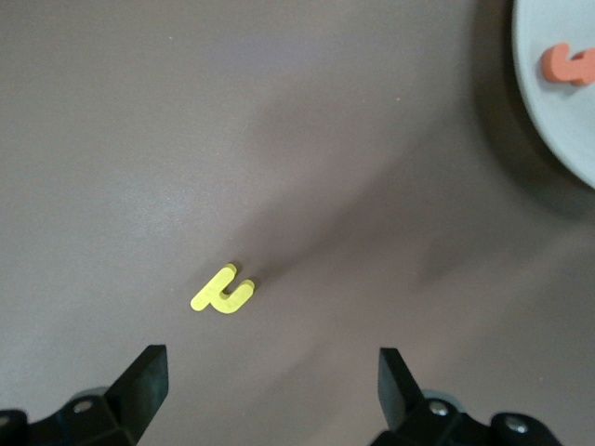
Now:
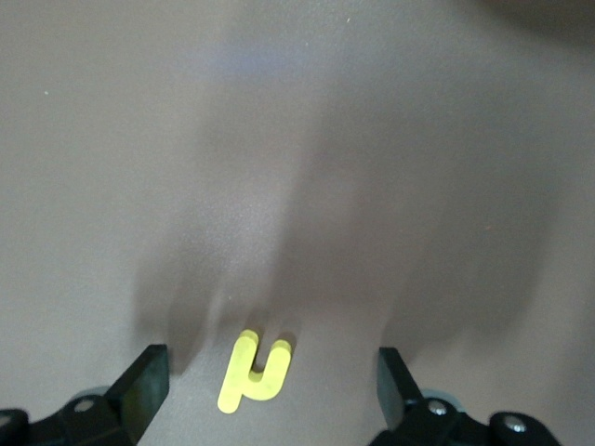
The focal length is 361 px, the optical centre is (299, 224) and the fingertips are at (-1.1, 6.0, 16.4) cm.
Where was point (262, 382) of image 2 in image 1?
[227, 301]
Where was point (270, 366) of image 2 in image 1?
[236, 293]
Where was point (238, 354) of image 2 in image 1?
[219, 277]
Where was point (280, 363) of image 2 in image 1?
[243, 294]
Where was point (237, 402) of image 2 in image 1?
[204, 306]
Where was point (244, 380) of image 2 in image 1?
[215, 294]
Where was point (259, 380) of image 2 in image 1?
[225, 299]
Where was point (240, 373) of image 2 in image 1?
[215, 289]
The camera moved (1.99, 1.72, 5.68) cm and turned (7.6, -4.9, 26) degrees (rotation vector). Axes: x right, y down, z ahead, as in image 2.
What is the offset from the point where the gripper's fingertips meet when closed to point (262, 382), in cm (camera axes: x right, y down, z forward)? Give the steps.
Same point in image 1: (227, 301)
Lens distortion: small
With the camera's turn undone = (227, 301) rotated by (-7.6, 4.9, -26) degrees = (308, 368)
Disparity in x = 308 - 262 = 46 px
Pixels from centre = 308 - 299 = 9 px
Depth = (focal length · move right - pixels from centre · move ahead) / disparity = (361 · 1.99 - 9 · 5.68) / 46 = (718.39 - 51.12) / 46 = 667.27 / 46 = 14.5 cm
Right of the camera = (x - centre x) · depth / focal length = (262 - 299) · 14.5 / 361 = -1.5 cm
Down from the camera = (y - centre y) · depth / focal length = (382 - 224) · 14.5 / 361 = 6.3 cm
From the fingertips = (right, down, depth) - fingertips = (-1.5, 6.3, 14.5) - (-1.1, 6.0, 16.4) = (-0.4, 0.3, -1.9) cm
Between the fingers? yes
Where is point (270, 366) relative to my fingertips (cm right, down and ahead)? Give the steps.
Same point in image 1: (236, 293)
Lens distortion: small
With the camera's turn undone = (236, 293) rotated by (-7.6, 4.9, -26) degrees = (313, 357)
Disparity in x = 313 - 270 = 43 px
Pixels from centre = 313 - 299 = 14 px
Depth = (focal length · move right - pixels from centre · move ahead) / disparity = (361 · 1.99 - 14 · 5.68) / 43 = (718.39 - 79.52) / 43 = 638.87 / 43 = 14.9 cm
Right of the camera = (x - centre x) · depth / focal length = (270 - 299) · 14.9 / 361 = -1.2 cm
Down from the camera = (y - centre y) · depth / focal length = (366 - 224) · 14.9 / 361 = 5.9 cm
From the fingertips = (right, down, depth) - fingertips = (-1.2, 5.9, 14.9) - (-1.1, 6.0, 16.4) = (-0.1, -0.1, -1.5) cm
Between the fingers? yes
